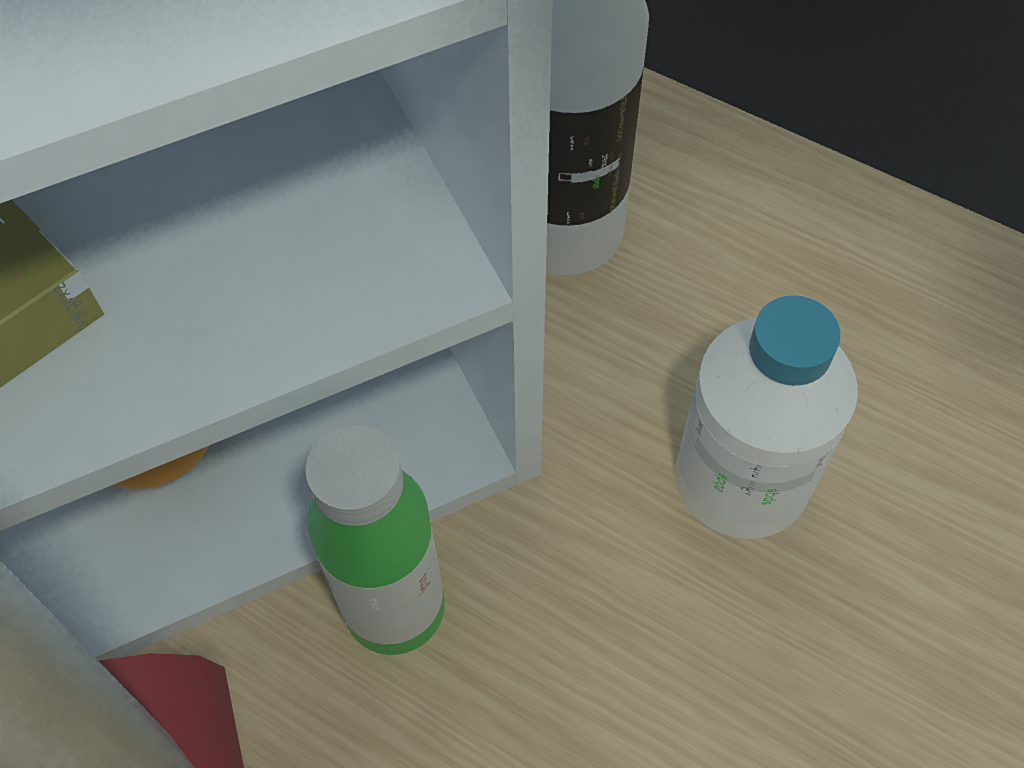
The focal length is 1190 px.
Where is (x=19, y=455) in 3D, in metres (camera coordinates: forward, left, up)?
(0.370, 0.154, -0.022)

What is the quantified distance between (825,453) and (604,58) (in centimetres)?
17.3

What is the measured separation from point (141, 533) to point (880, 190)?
1.288 feet

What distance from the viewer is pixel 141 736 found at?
233 mm

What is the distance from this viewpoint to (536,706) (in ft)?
1.562

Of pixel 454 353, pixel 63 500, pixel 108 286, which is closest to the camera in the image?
pixel 63 500

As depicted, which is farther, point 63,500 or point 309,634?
point 309,634

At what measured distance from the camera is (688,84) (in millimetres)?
1847

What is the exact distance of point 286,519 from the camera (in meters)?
0.504

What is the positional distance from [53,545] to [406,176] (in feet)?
0.735

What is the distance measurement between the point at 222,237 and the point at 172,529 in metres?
0.152

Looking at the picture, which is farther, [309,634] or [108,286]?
[309,634]

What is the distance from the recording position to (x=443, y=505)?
0.507 meters

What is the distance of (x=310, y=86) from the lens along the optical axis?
277 millimetres

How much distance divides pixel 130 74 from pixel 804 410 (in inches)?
10.40

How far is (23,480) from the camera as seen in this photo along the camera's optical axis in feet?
1.200

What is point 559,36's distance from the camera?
0.449 meters

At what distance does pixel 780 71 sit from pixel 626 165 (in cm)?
143.5

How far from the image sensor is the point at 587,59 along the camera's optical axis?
455 millimetres

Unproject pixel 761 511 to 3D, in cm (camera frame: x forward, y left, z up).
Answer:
(48.4, -10.2, -5.2)

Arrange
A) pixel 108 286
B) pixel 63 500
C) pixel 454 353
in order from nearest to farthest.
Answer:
pixel 63 500, pixel 108 286, pixel 454 353

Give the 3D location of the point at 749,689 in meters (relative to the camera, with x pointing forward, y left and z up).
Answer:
(0.479, -0.096, -0.123)
